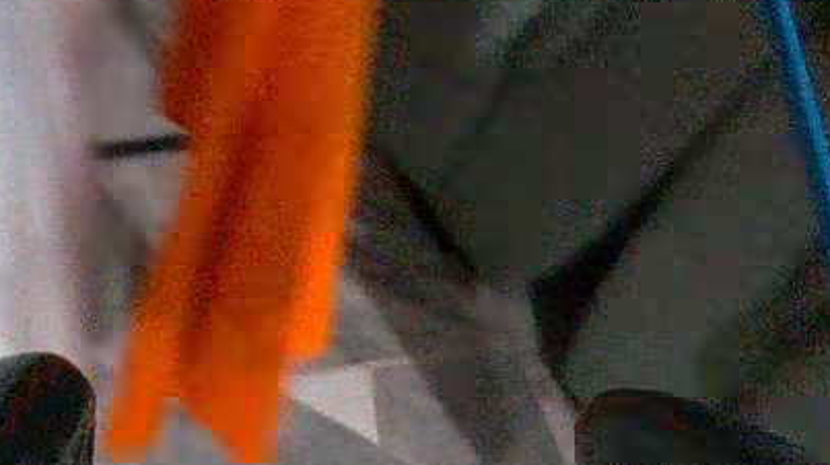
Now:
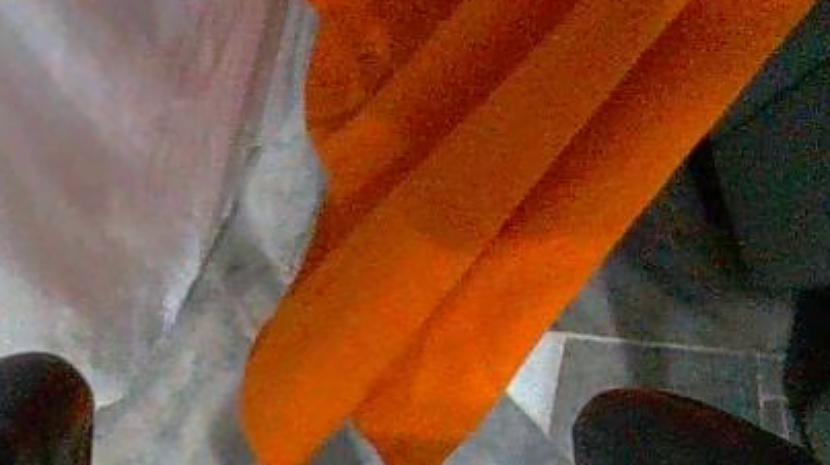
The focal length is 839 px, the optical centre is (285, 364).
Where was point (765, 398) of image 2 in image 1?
[532, 367]
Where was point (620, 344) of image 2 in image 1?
[410, 356]
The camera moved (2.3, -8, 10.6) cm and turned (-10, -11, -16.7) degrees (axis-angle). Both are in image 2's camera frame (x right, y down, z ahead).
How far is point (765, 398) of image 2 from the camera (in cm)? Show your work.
Same point in image 1: (532, 367)
Lens distortion: small
Corrected for the turn = (532, 367) rotated by (10, 11, 16.7) degrees = (730, 318)
Parallax in y = 318 - 398 = -80 px
Pixels from centre = 318 - 364 = -46 px
Depth = (focal length * move down - pixels from centre * move ahead) / parallax = (839 * (-8) - (-46) * 10.6) / (-80) = (-6712 - (-487.6)) / (-80) = -6224.4 / (-80) = 77.8 cm
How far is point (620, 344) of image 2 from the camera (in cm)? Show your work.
Same point in image 1: (410, 356)
Lens distortion: small
Corrected for the turn = (410, 356) rotated by (10, 11, 16.7) degrees = (601, 269)
Parallax in y = 269 - 344 = -75 px
Pixels from centre = 269 - 364 = -95 px
Depth = (focal length * move down - pixels from centre * move ahead) / parallax = (839 * (-8) - (-95) * 10.6) / (-75) = (-6712 - (-1007)) / (-75) = -5705 / (-75) = 76.1 cm
